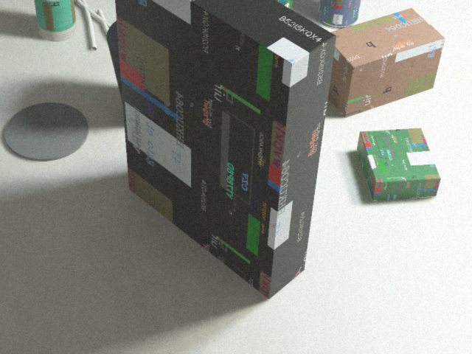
The Euclidean distance from point column 191, row 220 to the coaster near column 46, row 131 measures 228 mm.
The distance between the lens and the box near column 397, row 164 is 993 mm.
distance from point column 189, row 34 to the box near column 397, row 164 is roughly 330 mm
In this photo, of the coaster near column 46, row 131 and point column 189, row 34, the one closer to the camera is point column 189, row 34.
Going straight from point column 181, row 139 to point column 220, row 220 covers 89 mm.
Measured point to point, point column 17, row 146 and point column 129, row 96 are 204 mm apart.
From the viewpoint of this photo, point column 324, row 336 is 870 mm away.
Point column 17, row 146 appears at a camera distance of 1029 mm.
